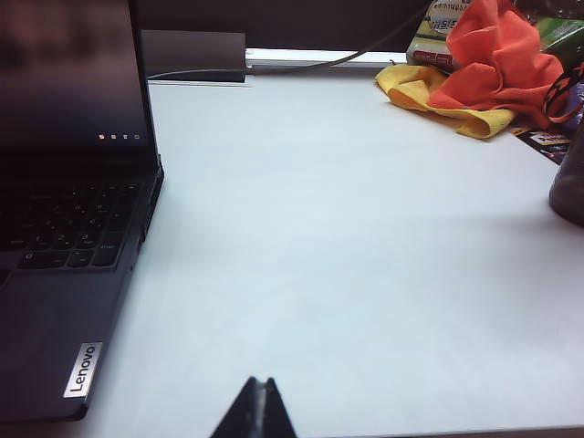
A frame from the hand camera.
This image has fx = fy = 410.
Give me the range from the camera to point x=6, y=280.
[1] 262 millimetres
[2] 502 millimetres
1
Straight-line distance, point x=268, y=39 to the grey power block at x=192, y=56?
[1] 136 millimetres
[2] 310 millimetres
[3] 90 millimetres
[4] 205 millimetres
1
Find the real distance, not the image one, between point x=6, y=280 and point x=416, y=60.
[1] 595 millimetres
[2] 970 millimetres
1
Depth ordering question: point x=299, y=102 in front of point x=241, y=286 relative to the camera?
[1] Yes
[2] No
2
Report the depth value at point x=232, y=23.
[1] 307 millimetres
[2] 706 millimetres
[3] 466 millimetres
2
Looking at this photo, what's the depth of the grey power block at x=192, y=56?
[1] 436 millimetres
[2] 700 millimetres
2
